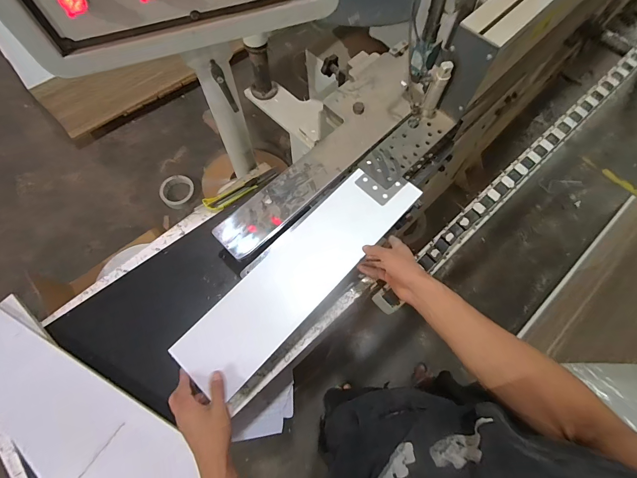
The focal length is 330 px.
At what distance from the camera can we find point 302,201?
67.0 centimetres

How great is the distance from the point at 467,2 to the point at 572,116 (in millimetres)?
385

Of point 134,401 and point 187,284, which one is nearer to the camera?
point 134,401

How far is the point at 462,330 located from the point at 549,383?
0.366 ft

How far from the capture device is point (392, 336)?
4.701ft

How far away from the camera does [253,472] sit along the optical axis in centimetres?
124.7

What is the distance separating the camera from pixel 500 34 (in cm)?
54.6

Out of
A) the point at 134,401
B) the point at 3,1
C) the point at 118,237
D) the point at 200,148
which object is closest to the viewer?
the point at 3,1

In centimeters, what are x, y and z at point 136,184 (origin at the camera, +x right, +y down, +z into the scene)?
(-95.1, -28.3, 170.7)

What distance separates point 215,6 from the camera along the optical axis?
438 mm

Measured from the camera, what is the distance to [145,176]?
1.71 m

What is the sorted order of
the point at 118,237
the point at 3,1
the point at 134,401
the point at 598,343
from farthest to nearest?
the point at 118,237, the point at 598,343, the point at 134,401, the point at 3,1

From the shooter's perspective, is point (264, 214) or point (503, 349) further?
point (264, 214)

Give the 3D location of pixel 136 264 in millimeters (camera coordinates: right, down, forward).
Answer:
(-407, 57, 730)

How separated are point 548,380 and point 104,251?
5.597 ft

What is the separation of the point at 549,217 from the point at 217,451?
1.77m

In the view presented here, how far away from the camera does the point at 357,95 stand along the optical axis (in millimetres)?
776

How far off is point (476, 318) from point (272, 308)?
40.2cm

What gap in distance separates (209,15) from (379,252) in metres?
0.43

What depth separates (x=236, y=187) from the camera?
0.80 m

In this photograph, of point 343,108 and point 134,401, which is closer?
point 134,401

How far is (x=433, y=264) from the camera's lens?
64.9 cm

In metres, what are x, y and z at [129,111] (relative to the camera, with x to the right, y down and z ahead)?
(-1.026, -0.690, 1.773)
